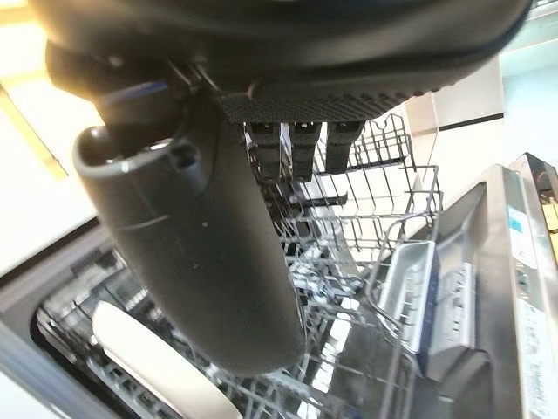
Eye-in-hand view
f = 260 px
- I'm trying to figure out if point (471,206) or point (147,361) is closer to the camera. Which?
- Point (147,361).
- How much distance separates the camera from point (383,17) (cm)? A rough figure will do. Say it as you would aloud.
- Five centimetres.
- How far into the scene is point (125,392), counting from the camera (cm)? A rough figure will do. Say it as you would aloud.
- Twenty-six centimetres.
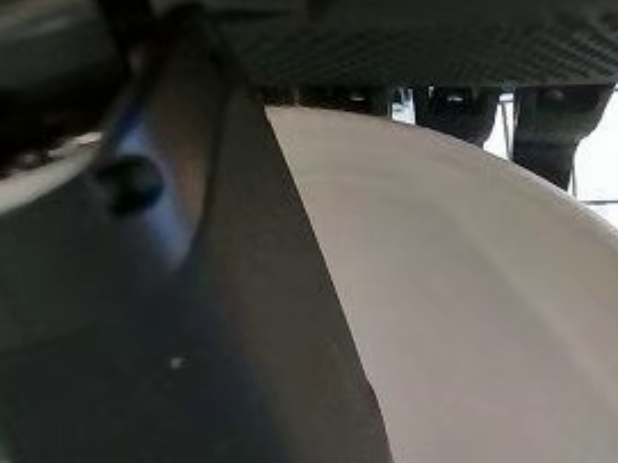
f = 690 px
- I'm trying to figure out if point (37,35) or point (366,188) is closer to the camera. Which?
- Point (37,35).
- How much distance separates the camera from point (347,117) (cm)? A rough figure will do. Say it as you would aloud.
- Fourteen centimetres.
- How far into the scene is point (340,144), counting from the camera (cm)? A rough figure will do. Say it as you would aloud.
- Fourteen centimetres.
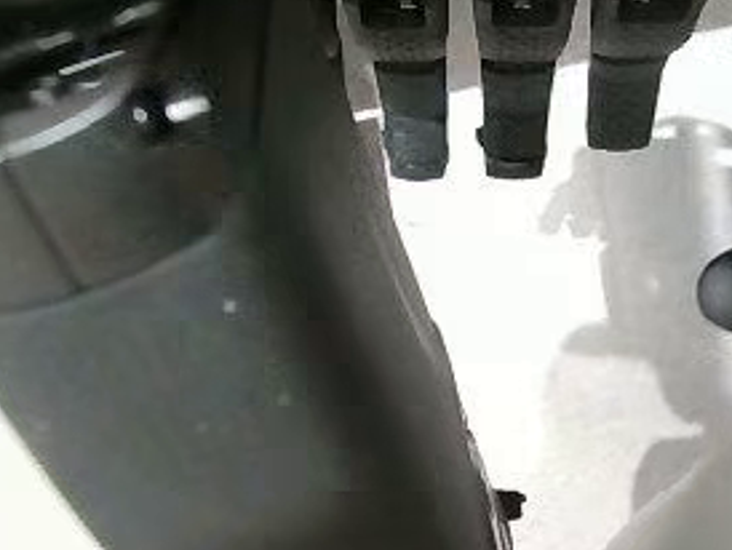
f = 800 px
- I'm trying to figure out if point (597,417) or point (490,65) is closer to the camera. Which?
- Point (490,65).
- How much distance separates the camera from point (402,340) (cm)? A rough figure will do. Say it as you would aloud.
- Seven centimetres.
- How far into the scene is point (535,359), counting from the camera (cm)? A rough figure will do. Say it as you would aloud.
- Sixty-eight centimetres.
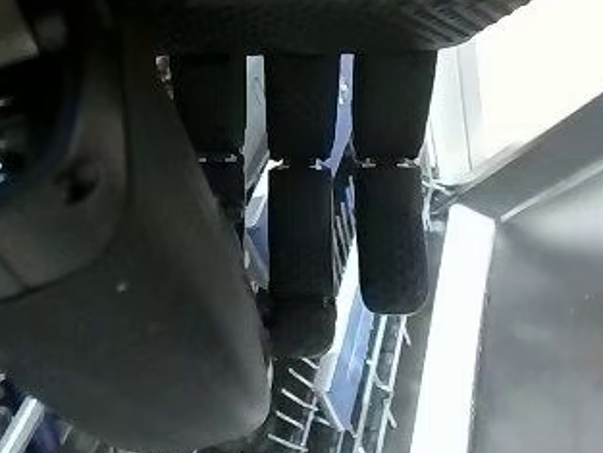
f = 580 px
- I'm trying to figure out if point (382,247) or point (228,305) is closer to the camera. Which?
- Point (228,305).
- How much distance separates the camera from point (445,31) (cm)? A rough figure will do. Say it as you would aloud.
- Eight centimetres.
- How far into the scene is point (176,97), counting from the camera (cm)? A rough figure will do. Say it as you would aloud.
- Twelve centimetres.
